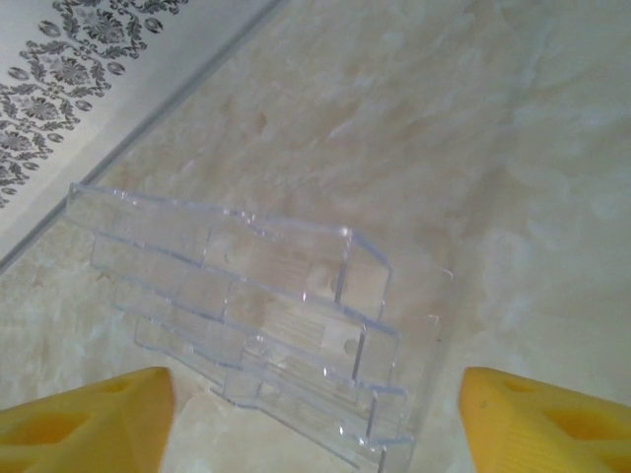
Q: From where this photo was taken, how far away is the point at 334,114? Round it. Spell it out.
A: ten inches
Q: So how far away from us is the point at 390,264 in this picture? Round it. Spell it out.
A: eight inches
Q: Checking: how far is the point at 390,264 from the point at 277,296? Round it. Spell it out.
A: three inches
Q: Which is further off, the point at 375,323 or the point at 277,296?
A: the point at 277,296
